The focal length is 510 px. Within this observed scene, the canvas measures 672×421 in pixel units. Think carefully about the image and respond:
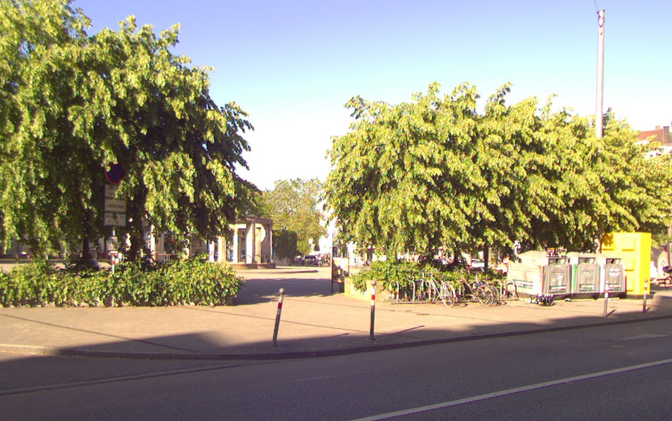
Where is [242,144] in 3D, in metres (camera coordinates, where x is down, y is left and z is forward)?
(-1.83, 2.73, 14.83)

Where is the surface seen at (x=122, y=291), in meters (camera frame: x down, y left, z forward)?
(2.04, 5.62, 12.98)

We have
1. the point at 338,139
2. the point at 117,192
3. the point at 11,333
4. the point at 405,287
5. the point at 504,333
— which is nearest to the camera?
the point at 11,333

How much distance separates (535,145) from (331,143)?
719 centimetres

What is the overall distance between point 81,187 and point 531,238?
1582 centimetres

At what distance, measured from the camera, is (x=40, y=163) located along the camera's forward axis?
11.6m

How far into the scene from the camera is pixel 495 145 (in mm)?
17697

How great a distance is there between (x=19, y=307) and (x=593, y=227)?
20.1 meters

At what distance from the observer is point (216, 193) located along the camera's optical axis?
1425 cm

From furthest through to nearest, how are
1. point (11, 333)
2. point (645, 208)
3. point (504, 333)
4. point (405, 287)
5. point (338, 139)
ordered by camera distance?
point (645, 208) → point (338, 139) → point (405, 287) → point (504, 333) → point (11, 333)

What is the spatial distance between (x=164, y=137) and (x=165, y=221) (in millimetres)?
2110

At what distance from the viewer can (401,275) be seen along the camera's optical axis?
52.5 feet

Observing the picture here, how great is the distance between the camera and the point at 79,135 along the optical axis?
1239 centimetres

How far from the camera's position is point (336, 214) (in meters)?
17.3

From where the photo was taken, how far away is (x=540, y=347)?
28.5 feet

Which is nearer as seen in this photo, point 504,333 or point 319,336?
point 319,336

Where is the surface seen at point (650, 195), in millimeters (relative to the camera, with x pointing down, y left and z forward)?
(-546, -12471, 21327)

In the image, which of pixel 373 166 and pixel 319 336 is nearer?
pixel 319 336

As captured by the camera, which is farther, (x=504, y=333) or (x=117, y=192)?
(x=117, y=192)

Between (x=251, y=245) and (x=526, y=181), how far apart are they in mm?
20954

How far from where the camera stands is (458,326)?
11.0m

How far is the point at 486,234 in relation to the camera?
56.8ft

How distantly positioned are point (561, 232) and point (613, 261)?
2.12 meters
